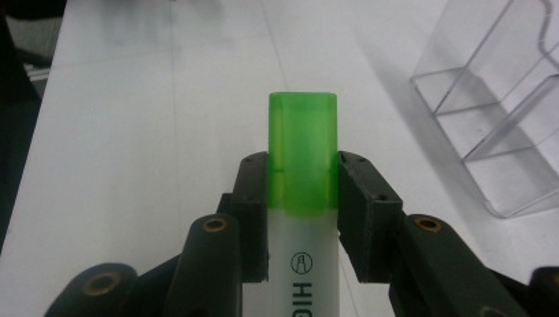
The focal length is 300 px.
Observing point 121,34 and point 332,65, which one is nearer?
point 332,65

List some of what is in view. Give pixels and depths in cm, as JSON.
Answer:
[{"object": "highlighter", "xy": [302, 166], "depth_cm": 9.0}, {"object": "organizer", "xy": [507, 99], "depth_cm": 22.4}]

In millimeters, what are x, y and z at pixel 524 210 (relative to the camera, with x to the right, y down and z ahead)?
(153, 33, 187)

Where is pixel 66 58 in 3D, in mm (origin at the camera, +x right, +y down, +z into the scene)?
(-191, -90, 264)

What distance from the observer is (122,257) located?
0.572 feet

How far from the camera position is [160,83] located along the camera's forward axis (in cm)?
24.9

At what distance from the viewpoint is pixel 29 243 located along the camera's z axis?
179 mm

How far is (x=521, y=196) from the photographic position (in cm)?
19.2

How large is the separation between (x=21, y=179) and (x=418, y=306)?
25.8cm

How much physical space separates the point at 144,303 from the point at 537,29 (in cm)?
23.9

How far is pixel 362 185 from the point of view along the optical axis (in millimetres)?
79

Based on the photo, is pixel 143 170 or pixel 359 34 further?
pixel 359 34

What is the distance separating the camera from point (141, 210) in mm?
190

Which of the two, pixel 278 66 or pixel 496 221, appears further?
pixel 278 66

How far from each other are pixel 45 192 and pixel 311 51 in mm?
233

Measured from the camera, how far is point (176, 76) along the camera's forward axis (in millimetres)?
253

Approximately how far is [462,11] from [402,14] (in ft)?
0.282

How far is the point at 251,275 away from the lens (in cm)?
7.5
